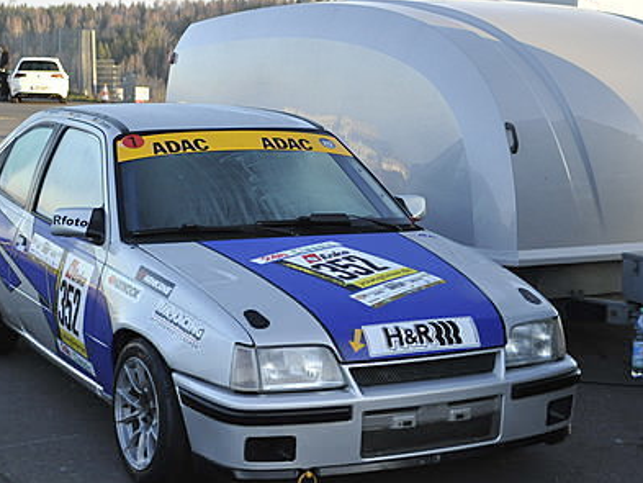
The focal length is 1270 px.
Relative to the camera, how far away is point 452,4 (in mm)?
8694

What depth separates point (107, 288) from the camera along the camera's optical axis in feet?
18.4

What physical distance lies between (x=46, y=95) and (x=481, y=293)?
1501 inches

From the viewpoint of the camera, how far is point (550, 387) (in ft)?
17.5

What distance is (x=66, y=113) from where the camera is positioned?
22.9 ft

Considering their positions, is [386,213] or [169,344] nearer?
[169,344]

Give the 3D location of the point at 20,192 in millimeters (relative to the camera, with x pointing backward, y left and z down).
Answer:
(-6927, 1654, -270)

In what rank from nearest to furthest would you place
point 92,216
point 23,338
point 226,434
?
1. point 226,434
2. point 92,216
3. point 23,338

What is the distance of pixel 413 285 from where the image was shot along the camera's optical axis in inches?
210

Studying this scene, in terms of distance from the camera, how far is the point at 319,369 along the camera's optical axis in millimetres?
4894

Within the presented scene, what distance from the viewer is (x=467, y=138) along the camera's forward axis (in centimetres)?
752

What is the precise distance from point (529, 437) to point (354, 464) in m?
0.84

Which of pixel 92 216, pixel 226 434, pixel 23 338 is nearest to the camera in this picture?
pixel 226 434

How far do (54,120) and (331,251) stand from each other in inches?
83.6

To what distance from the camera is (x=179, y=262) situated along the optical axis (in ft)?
17.8

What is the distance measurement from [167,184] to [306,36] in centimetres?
317

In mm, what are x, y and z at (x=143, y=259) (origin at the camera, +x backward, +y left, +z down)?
(-5496, 775, 78)

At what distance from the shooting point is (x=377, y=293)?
522cm

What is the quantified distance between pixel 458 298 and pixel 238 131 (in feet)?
5.63

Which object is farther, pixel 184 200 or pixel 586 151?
pixel 586 151

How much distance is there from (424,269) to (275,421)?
114 cm

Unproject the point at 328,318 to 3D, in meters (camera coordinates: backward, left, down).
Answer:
(-4.99, -0.03, 0.30)

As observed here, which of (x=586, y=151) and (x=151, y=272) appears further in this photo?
(x=586, y=151)
